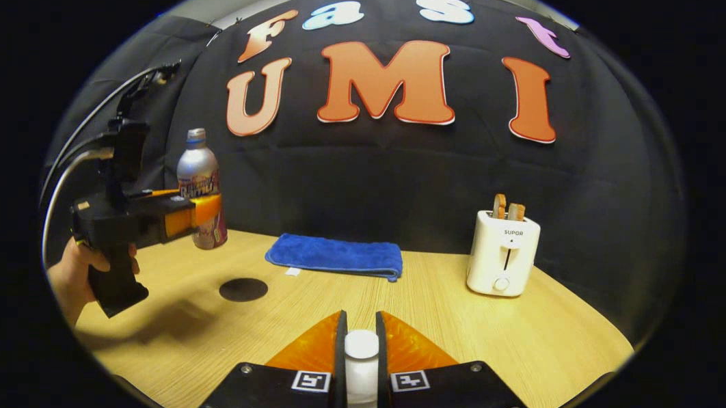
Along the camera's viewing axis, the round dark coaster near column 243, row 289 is 340 millimeters out.
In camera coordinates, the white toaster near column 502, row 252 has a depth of 314 millimeters.
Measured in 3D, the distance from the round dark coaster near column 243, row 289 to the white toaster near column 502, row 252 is 480 millimeters.
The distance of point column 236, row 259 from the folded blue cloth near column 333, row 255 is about 259 millimeters.
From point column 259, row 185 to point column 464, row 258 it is 664 millimeters.
